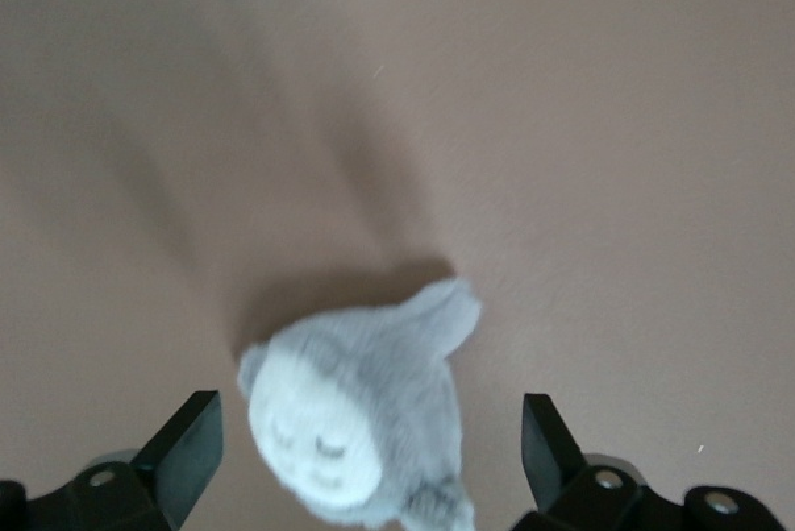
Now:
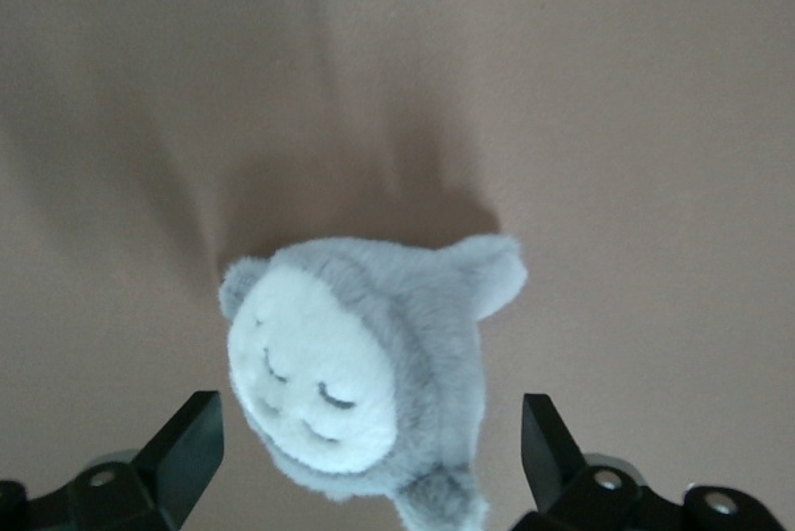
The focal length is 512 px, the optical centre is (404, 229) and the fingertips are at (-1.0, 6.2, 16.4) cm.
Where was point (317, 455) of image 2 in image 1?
[330, 498]
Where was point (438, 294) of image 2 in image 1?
[399, 346]
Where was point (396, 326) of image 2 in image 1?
[365, 381]
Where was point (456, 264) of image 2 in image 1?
[413, 315]
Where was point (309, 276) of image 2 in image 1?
[296, 355]
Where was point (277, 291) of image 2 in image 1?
[275, 372]
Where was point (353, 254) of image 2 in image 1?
[327, 329]
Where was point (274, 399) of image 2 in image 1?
[288, 459]
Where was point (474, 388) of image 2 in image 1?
[440, 414]
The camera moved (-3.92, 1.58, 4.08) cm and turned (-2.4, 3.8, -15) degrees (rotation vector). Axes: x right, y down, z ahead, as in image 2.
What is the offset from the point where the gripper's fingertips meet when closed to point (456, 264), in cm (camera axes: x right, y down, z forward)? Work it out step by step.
Same point in image 1: (413, 315)
Lens distortion: small
With the camera's turn undone = (413, 315) rotated by (2.4, -3.8, 15) degrees = (360, 288)
Parallax in x = 360 - 456 = -96 px
Pixels from centre = 360 - 404 = -44 px
Depth = (focal length * move right - pixels from centre * move ahead) / parallax = (512 * (-3.92) - (-44) * 4.08) / (-96) = (-2007.04 - (-179.52)) / (-96) = -1827.52 / (-96) = 19.0 cm
Right of the camera = (x - centre x) * depth / focal length = (456 - 404) * 19.0 / 512 = 1.9 cm
Down from the camera = (y - centre y) * depth / focal length = (264 - 229) * 19.0 / 512 = 1.3 cm
Offset = (right, down, depth) - fingertips = (1.9, 1.3, 19.0) - (-1.0, 6.2, 16.4) = (2.9, -4.9, 2.6) cm
Would the fingertips close on that exact spot? no
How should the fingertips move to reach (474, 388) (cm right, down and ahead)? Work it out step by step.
Same point in image 1: (440, 414)
Lens distortion: small
With the camera's turn undone = (440, 414) rotated by (2.4, -3.8, 15) degrees = (360, 389)
Parallax in x = 360 - 474 = -114 px
Pixels from centre = 360 - 404 = -44 px
Depth = (focal length * move right - pixels from centre * move ahead) / parallax = (512 * (-3.92) - (-44) * 4.08) / (-114) = (-2007.04 - (-179.52)) / (-114) = -1827.52 / (-114) = 16.0 cm
Right of the camera = (x - centre x) * depth / focal length = (474 - 404) * 16.0 / 512 = 2.2 cm
Down from the camera = (y - centre y) * depth / focal length = (388 - 229) * 16.0 / 512 = 5.0 cm
Offset = (right, down, depth) - fingertips = (2.2, 5.0, 16.0) - (-1.0, 6.2, 16.4) = (3.2, -1.2, -0.4) cm
Would the fingertips close on that exact spot? maybe
